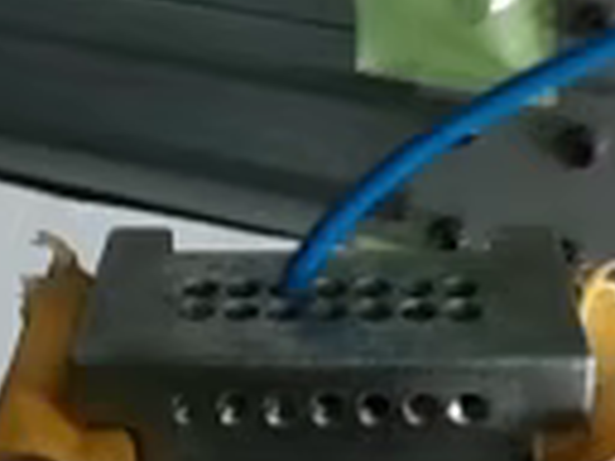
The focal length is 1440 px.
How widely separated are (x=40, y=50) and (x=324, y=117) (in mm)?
85

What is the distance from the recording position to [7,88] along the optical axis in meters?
0.406

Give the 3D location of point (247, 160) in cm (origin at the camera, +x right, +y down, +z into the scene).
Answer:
(-1.6, -1.9, 38.4)

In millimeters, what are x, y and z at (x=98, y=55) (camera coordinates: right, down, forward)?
(-57, -48, 392)

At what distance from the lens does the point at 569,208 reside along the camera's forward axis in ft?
1.147

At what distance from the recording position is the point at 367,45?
357mm

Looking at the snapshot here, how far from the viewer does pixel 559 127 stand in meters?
0.345

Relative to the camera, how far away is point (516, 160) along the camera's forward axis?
35.1 centimetres

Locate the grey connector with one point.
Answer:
(338, 352)

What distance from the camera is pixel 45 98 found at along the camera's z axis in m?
0.402

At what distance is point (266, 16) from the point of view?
0.370m

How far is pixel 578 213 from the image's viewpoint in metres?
0.349
